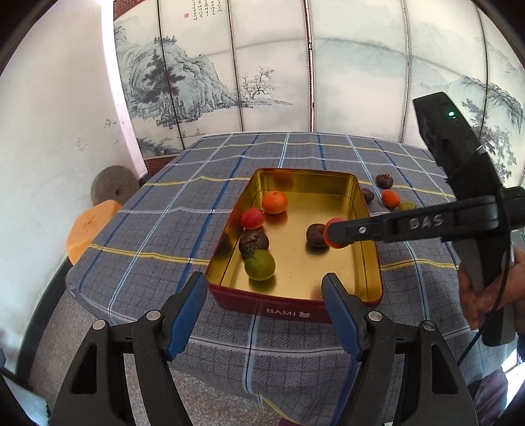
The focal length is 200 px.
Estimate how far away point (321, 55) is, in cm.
67.2
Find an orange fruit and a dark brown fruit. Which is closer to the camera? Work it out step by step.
Orange fruit: at (275, 202), depth ≈ 30.7 cm
Dark brown fruit: at (316, 234), depth ≈ 25.9 cm
Comparison: 25.9 < 30.7
Closer: dark brown fruit
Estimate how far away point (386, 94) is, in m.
0.707
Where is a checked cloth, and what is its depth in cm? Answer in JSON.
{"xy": [184, 203], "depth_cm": 37.4}
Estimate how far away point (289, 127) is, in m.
1.026
